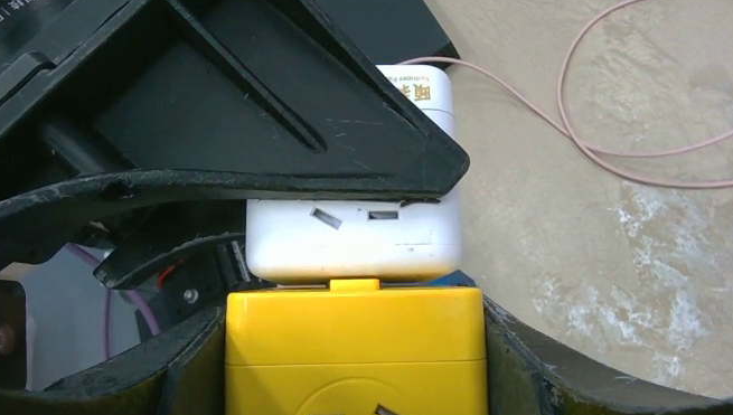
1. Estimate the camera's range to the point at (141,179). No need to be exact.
Looks like 4 inches.
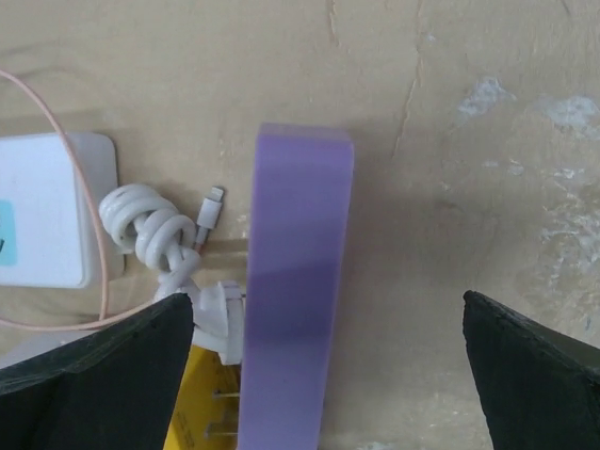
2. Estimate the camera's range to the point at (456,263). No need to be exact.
Looks like 8 inches.
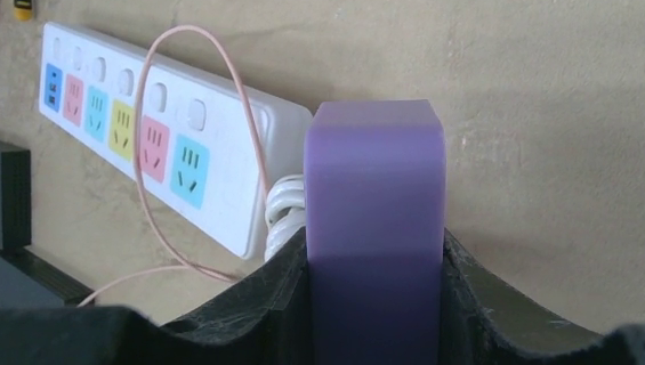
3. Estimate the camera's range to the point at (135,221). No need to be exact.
Looks like 17 inches.
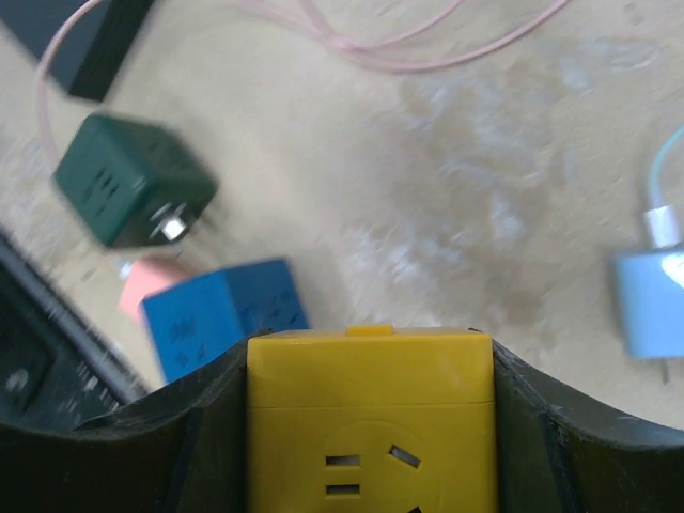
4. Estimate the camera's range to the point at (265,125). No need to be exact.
Looks like 11 inches.
